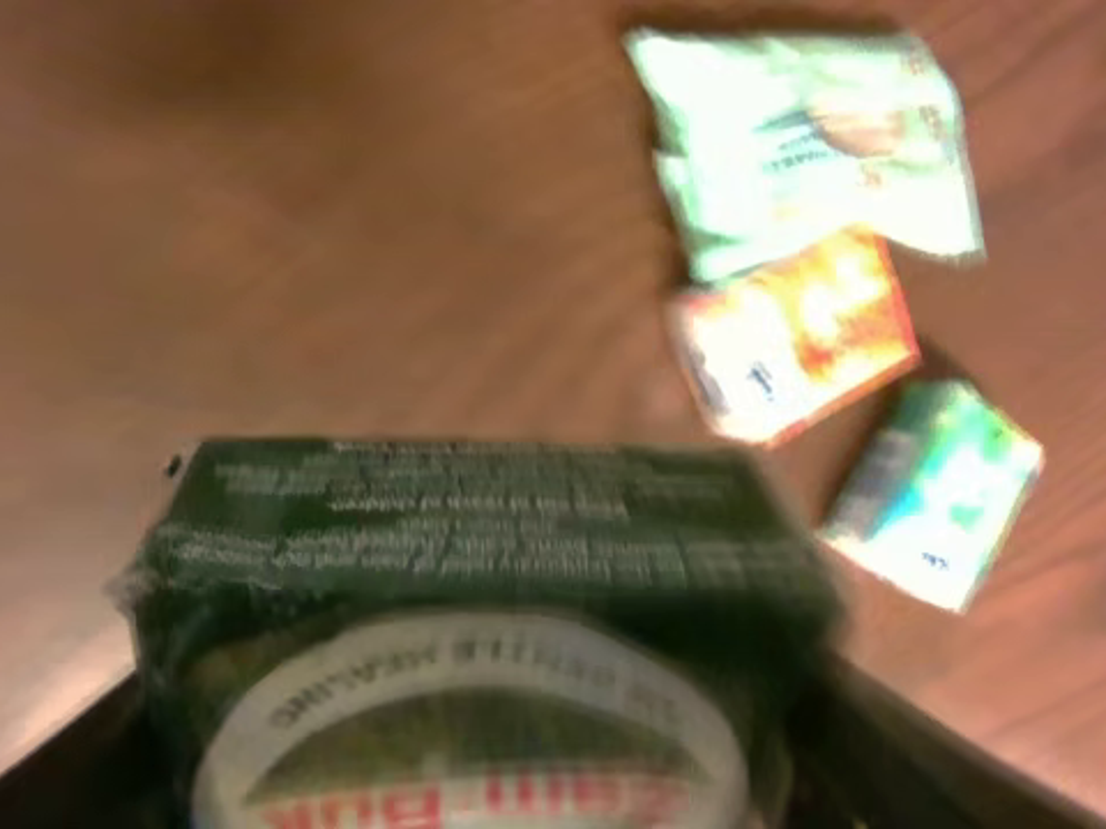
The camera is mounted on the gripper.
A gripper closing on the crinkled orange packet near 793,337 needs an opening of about 0.055 metres.
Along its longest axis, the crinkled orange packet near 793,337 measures 0.083 metres.
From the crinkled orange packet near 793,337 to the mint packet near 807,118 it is 0.070 metres.
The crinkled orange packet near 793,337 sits 0.252 metres from the camera.
